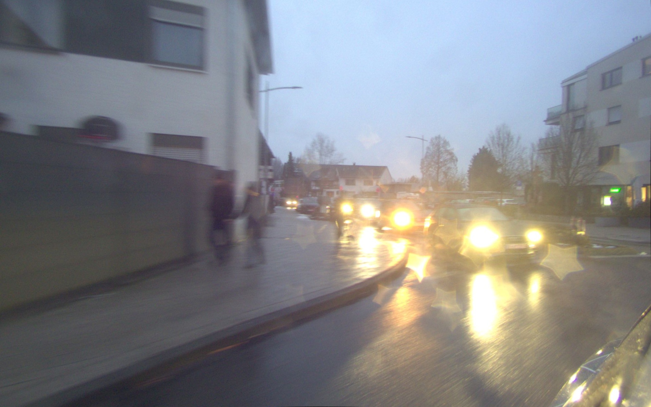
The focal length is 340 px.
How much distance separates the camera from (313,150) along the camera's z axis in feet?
84.8

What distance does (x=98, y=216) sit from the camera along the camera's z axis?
183 inches

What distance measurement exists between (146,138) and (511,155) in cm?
3316

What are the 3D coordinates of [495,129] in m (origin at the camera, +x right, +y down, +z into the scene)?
(16.74, -6.45, 32.30)

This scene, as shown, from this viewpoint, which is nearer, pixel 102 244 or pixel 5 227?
pixel 5 227

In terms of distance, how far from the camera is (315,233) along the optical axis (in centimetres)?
1368

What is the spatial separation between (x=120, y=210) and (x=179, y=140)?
4.40 meters

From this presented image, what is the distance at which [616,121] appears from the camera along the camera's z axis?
2758 cm

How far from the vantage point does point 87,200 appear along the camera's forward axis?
178 inches

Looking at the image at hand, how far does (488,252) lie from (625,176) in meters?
27.6

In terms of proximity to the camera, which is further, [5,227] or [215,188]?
[215,188]

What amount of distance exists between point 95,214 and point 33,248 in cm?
89

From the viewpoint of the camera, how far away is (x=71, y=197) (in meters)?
4.28

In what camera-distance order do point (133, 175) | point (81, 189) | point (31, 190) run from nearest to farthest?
point (31, 190) < point (81, 189) < point (133, 175)

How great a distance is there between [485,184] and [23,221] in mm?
34798

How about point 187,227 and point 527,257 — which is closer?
point 187,227

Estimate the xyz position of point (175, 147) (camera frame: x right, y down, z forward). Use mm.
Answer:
(-3926, -1349, 9100)

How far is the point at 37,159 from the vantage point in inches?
152

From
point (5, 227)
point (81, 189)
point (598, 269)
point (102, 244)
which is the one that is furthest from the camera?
point (598, 269)

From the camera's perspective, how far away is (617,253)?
30.5 ft

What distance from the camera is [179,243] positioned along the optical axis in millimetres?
6464

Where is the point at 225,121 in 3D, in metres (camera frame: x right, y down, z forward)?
(-2.68, -2.09, 9.39)

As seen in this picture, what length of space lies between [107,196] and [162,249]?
1.48 meters
